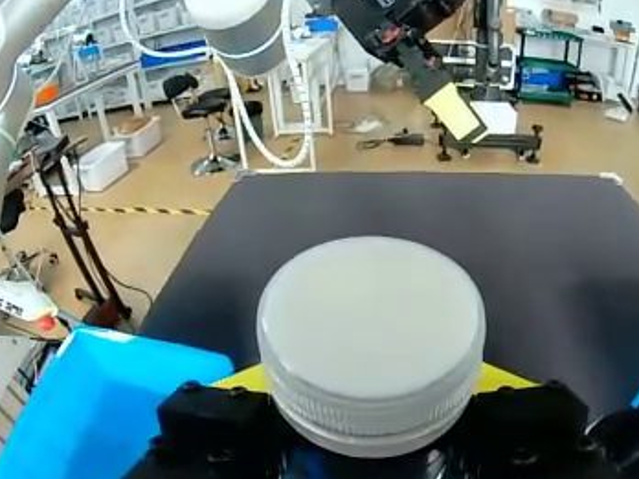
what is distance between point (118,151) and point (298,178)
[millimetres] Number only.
2465
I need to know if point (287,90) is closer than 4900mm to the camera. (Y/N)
Y
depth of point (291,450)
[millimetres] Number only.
91
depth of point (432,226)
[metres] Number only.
0.500
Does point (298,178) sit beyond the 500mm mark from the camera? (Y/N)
Y
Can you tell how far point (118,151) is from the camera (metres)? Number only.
2.548
